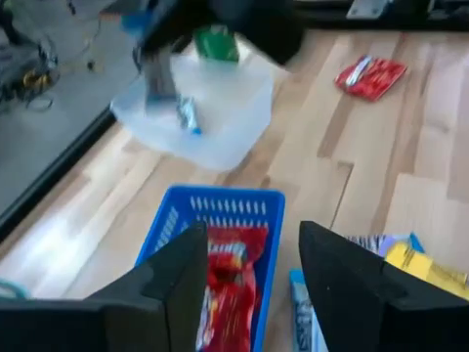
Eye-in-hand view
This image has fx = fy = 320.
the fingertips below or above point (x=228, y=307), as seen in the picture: above
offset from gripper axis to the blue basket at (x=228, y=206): left by 1cm, down by 7cm
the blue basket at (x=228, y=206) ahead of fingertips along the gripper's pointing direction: 17cm
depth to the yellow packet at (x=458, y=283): 23cm
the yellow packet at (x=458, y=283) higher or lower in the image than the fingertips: lower
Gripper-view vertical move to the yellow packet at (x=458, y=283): down
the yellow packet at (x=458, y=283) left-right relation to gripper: right
